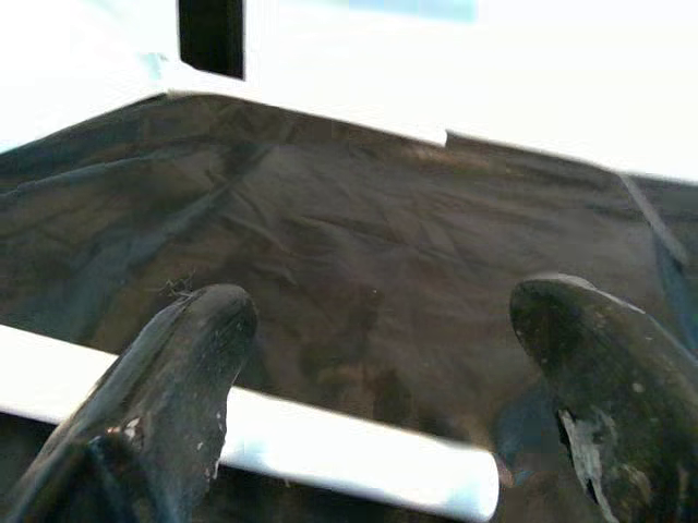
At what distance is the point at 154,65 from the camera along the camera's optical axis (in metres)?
0.508

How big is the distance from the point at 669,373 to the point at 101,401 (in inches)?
3.13

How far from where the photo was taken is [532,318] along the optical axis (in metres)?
0.092

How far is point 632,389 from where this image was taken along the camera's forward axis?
6.4cm

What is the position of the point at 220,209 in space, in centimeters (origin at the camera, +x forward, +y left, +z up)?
(31.8, 9.3, 3.4)

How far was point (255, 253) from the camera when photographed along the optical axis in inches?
10.94

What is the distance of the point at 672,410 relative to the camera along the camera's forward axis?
0.192ft

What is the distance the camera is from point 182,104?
49.1cm

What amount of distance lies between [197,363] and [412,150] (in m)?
0.444

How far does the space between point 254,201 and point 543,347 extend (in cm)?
28.0

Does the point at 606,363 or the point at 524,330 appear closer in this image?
the point at 606,363

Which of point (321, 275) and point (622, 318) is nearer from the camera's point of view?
point (622, 318)

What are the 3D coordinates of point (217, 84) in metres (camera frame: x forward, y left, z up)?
(0.533, 0.160, 0.211)

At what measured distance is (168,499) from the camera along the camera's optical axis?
0.209ft

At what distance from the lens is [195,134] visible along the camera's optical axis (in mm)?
434

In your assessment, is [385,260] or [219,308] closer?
[219,308]

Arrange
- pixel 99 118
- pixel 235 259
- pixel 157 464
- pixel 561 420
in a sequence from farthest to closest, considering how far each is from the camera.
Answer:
pixel 99 118
pixel 235 259
pixel 561 420
pixel 157 464

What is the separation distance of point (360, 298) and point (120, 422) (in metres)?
0.200

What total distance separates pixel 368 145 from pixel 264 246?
23.6 centimetres

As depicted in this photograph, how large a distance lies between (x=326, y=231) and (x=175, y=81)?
1.115 feet

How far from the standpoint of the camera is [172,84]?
1.704ft

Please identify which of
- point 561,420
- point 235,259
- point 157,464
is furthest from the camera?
point 235,259

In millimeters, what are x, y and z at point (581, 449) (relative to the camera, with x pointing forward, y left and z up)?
(75, -41, -34)
